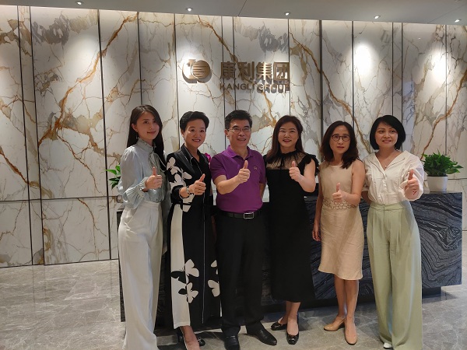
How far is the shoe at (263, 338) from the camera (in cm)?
277.4
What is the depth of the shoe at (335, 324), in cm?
285.5
